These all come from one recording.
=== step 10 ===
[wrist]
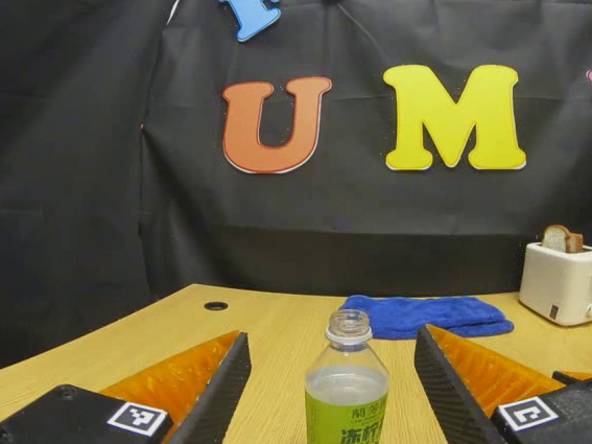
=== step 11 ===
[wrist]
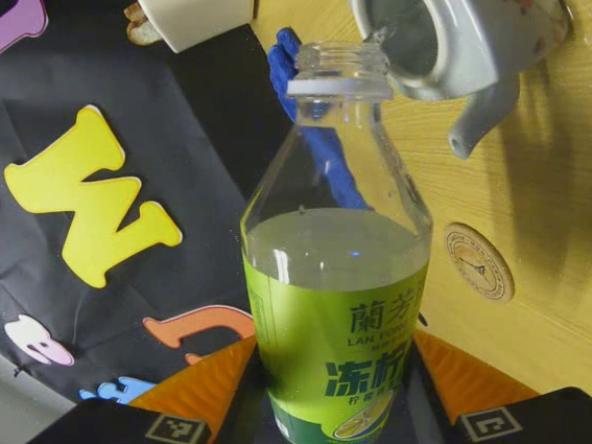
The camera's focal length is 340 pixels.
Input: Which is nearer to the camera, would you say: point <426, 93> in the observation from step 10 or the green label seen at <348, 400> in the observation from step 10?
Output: The green label seen at <348, 400> in the observation from step 10.
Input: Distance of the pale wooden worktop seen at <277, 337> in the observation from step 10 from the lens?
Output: 0.554 m.
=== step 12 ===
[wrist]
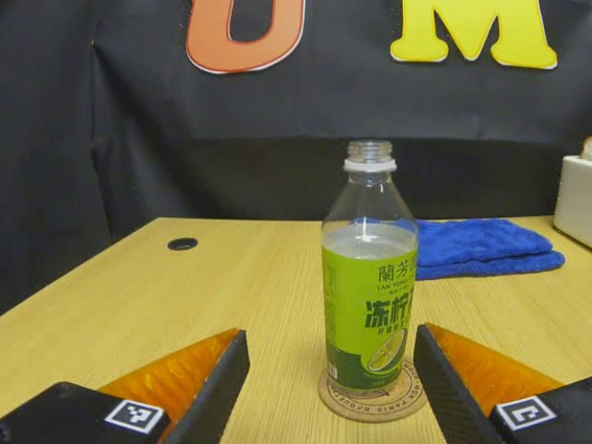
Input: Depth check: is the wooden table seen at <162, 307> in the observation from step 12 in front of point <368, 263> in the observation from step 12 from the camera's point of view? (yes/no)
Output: No.
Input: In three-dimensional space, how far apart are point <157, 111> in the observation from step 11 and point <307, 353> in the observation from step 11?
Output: 0.587 m.
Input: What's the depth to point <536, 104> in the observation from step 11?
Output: 0.128 m.
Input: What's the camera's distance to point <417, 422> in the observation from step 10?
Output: 0.288 m.
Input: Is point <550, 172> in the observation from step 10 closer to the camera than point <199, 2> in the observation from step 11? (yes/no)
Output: No.
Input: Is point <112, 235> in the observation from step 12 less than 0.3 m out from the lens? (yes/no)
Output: No.
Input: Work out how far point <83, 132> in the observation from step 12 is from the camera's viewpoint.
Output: 0.639 m.
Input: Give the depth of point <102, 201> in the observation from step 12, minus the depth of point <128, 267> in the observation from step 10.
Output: -0.145 m.
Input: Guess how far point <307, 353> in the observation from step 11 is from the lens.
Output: 0.095 m.
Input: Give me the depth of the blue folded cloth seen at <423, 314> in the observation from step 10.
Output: 0.563 m.
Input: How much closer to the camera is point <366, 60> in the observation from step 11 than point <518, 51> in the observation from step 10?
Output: 0.531 m.
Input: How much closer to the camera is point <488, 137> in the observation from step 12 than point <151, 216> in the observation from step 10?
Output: 0.388 m.
